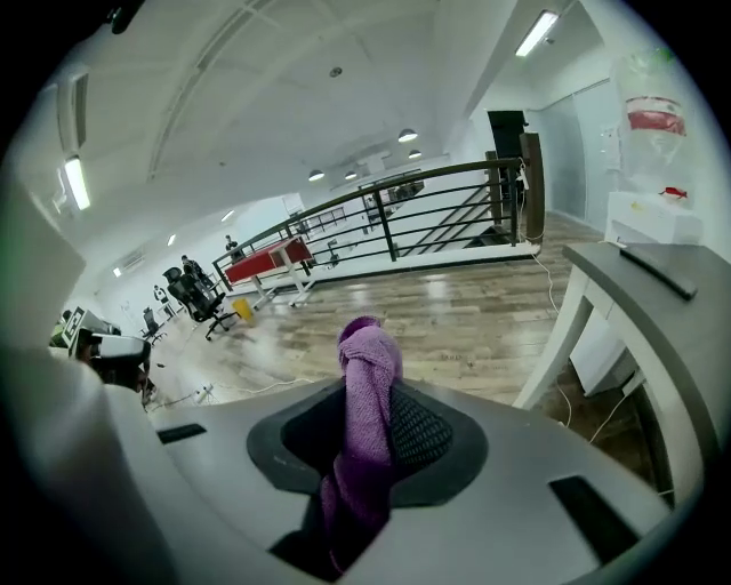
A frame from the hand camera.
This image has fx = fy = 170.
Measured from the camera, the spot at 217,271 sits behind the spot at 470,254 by 1.69 m.
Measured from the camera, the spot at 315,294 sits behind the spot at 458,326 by 1.12 m.
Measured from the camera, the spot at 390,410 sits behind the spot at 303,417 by 0.03 m.
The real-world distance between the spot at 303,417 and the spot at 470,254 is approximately 2.08 m.
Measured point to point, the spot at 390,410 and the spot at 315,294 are 2.22 m apart.
